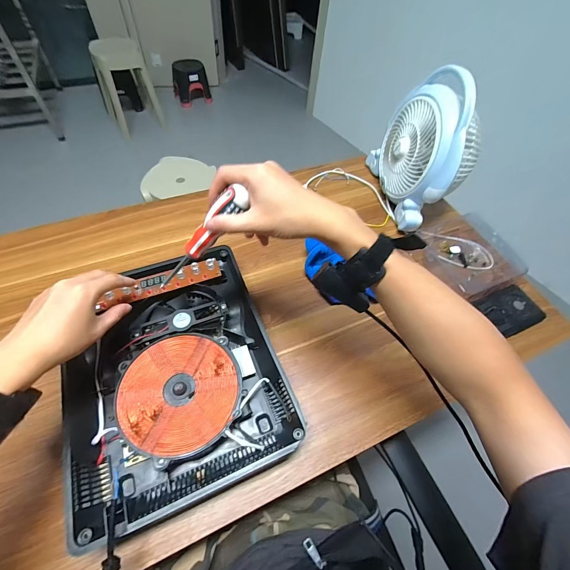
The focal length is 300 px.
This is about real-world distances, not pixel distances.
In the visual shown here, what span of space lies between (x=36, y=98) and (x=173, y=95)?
0.895m

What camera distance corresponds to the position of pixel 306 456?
41.1 centimetres

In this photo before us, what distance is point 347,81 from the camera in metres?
2.001

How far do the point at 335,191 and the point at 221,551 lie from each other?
707 millimetres

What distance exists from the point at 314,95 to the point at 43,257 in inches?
96.18

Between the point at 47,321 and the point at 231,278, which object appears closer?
the point at 47,321

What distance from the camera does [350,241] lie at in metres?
0.306

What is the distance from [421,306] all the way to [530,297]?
1.515ft

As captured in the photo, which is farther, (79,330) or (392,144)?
(392,144)

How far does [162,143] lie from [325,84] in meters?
1.292

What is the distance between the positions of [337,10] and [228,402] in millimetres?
2379

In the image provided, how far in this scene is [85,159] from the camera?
6.919ft

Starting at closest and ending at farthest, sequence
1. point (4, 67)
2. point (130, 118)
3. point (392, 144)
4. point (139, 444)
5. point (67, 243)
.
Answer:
point (139, 444), point (67, 243), point (392, 144), point (4, 67), point (130, 118)

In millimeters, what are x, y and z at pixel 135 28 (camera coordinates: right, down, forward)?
(-1057, -1809, 2128)

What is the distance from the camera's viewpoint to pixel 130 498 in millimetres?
356

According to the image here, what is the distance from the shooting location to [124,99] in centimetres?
216.5

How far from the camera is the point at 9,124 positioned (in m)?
1.843

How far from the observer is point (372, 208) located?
0.696 m

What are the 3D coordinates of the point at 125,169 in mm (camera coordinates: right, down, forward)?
(-1186, -856, 2243)

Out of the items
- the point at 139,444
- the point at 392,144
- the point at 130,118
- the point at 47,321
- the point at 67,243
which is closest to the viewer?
the point at 47,321

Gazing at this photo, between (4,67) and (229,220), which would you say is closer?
(229,220)

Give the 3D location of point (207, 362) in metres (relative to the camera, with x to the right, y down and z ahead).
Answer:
(-0.108, 0.108, 0.420)

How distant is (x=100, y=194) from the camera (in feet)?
7.375
